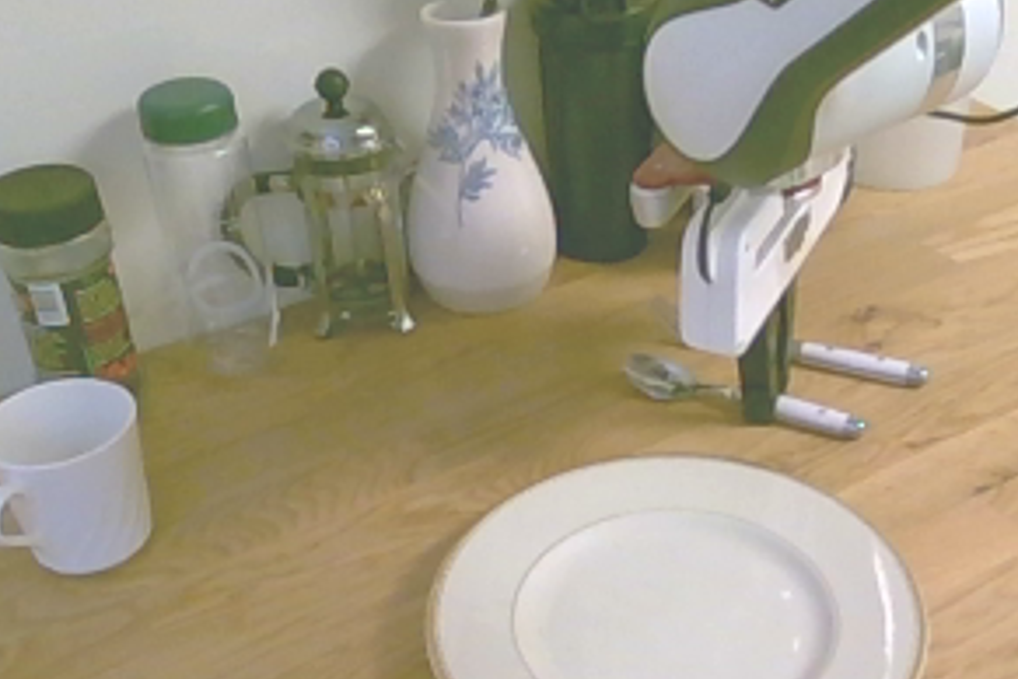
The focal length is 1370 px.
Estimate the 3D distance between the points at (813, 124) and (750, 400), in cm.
29.8
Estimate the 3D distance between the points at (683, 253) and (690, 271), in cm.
1.0
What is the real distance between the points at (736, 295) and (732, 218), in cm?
4.1
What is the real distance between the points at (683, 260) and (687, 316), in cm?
3.2
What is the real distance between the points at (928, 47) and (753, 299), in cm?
18.0
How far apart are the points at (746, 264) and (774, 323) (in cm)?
10.2
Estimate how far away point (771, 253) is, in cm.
77.0
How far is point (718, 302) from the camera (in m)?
0.735
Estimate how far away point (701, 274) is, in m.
0.726
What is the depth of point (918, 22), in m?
0.525
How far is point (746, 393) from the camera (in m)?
0.871
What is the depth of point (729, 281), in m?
0.727
